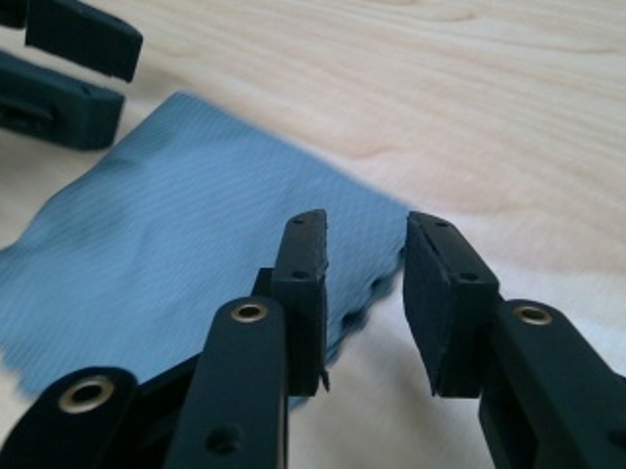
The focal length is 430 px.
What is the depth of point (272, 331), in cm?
6.5
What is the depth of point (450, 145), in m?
0.165
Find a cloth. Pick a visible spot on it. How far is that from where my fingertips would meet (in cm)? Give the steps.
Where the fingertips would meet: at (365, 259), depth: about 11.2 cm
Cloth: at (147, 245), depth: about 15.4 cm
Forward = object depth - fingertip depth = 15.4 - 11.2 = 4.2 cm
Right of the fingertips: about -7.6 cm
Down from the fingertips: about -0.3 cm
Distance = sqrt(forward^2 + right^2 + down^2) = sqrt(4.2^2 + (-7.6)^2 + (-0.3)^2) = 8.7 cm
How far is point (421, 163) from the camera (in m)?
0.162
